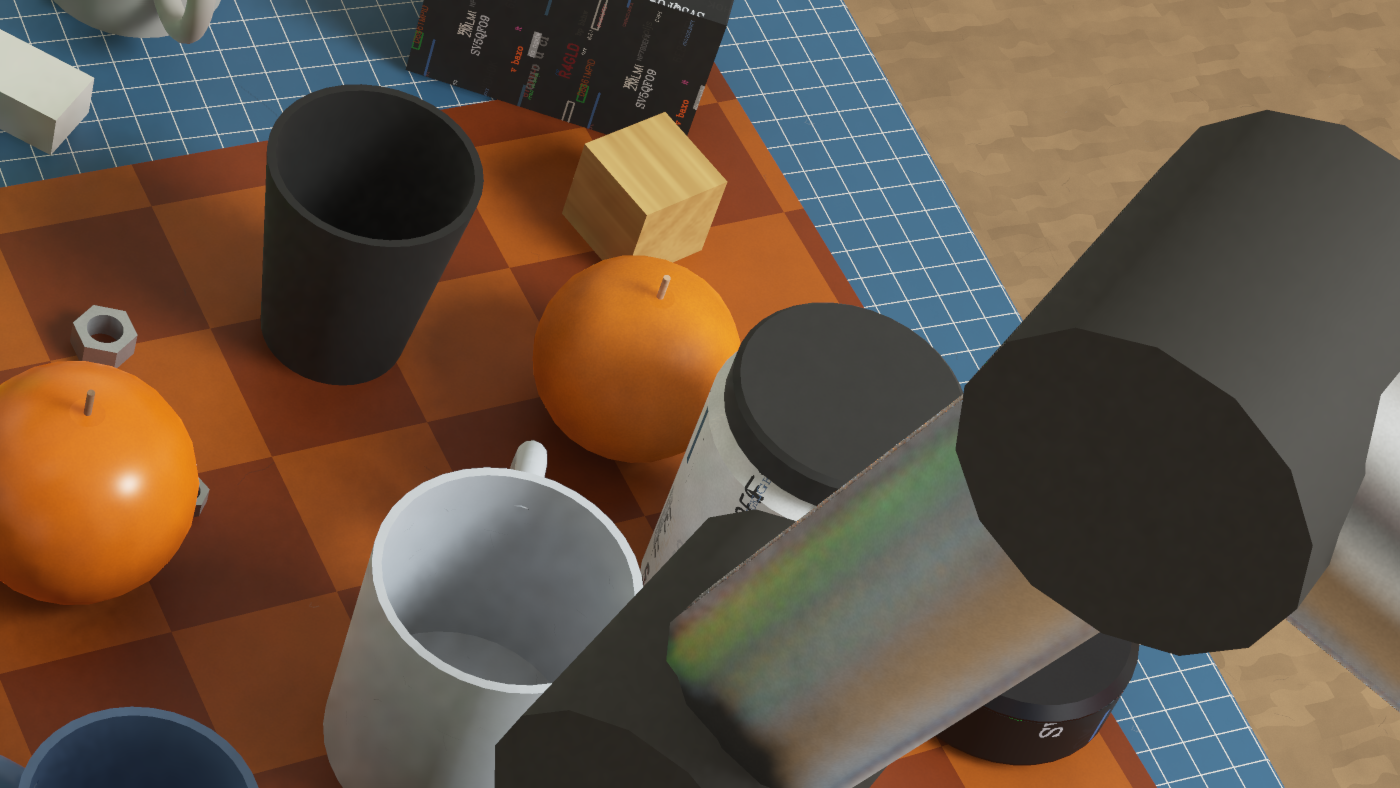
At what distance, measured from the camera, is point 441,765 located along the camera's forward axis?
1.043 metres

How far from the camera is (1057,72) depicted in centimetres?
256.2

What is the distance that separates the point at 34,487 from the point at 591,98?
320 millimetres

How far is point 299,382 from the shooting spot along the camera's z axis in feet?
3.878

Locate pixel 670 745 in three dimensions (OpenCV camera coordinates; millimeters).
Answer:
(-7, 88, 850)

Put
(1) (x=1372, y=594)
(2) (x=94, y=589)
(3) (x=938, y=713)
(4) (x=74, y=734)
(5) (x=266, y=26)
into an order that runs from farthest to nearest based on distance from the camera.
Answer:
(5) (x=266, y=26) > (2) (x=94, y=589) > (4) (x=74, y=734) > (3) (x=938, y=713) > (1) (x=1372, y=594)

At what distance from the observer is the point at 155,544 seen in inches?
42.03

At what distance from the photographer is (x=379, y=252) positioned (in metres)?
1.117

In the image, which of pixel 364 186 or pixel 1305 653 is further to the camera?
pixel 1305 653

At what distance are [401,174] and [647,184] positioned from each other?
9.9 cm

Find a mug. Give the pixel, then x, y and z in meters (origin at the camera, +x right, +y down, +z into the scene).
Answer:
[479, 609], at (-0.073, 0.071, 1.116)

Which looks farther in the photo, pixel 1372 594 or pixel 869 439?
pixel 869 439

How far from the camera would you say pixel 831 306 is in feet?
3.612

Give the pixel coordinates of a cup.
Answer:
(367, 190)

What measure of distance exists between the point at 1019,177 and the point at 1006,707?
4.536 feet

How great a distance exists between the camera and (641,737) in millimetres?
849

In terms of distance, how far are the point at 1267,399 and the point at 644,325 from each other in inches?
19.31

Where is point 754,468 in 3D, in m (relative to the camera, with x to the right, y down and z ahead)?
(0.017, 0.024, 1.070)

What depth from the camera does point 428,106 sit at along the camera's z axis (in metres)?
1.160
